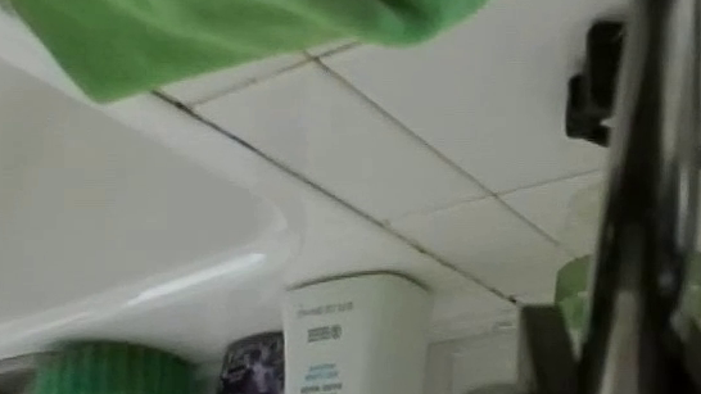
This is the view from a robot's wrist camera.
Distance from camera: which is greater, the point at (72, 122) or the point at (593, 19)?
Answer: point at (72, 122)
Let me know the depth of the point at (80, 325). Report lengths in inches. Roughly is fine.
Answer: 22
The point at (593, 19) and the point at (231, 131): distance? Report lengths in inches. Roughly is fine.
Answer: 5
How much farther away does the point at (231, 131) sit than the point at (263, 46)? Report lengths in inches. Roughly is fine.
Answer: 3
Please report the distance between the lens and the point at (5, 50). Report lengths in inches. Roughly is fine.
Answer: 12
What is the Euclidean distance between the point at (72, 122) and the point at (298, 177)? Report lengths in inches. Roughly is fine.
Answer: 10
